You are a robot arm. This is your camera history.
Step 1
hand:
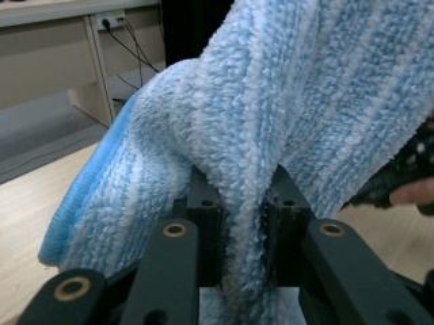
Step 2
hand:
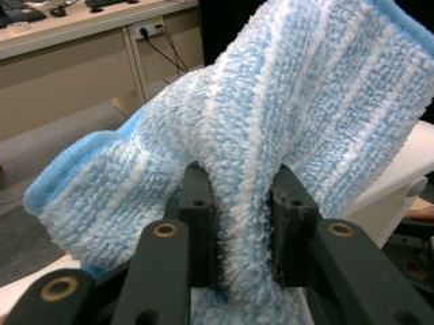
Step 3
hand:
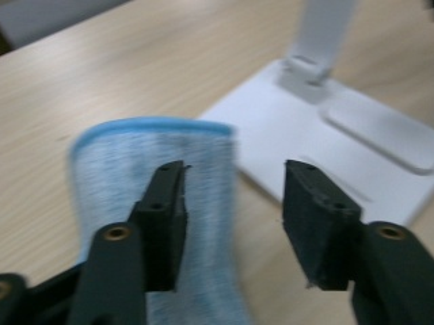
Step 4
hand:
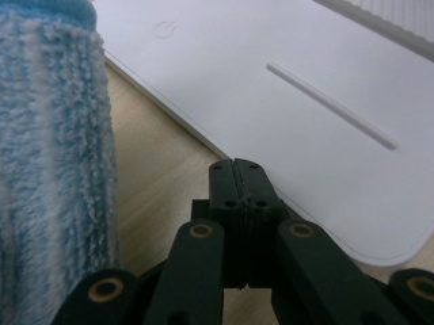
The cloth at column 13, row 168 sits 68 mm from the camera.
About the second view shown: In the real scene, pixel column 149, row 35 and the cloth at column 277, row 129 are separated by 1589 mm, point to point.
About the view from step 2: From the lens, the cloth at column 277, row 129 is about 89 mm away.
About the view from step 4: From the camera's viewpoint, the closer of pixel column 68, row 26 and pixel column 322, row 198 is pixel column 68, row 26.
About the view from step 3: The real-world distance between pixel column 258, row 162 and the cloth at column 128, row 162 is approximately 105 mm.
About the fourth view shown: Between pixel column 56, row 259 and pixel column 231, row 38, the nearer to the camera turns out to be pixel column 56, row 259.
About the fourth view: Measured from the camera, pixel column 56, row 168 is 72 mm away.
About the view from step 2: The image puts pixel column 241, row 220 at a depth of 83 mm.
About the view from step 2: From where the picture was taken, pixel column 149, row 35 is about 1498 mm away.
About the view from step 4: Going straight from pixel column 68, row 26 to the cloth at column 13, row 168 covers 36 mm.
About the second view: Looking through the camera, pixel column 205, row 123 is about 89 mm away.
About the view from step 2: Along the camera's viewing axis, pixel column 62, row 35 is 1241 mm out.
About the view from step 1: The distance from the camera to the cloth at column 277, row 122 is 91 mm.
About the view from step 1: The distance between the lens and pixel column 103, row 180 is 108 mm.
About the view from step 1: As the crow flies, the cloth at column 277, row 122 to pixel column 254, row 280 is 48 mm.
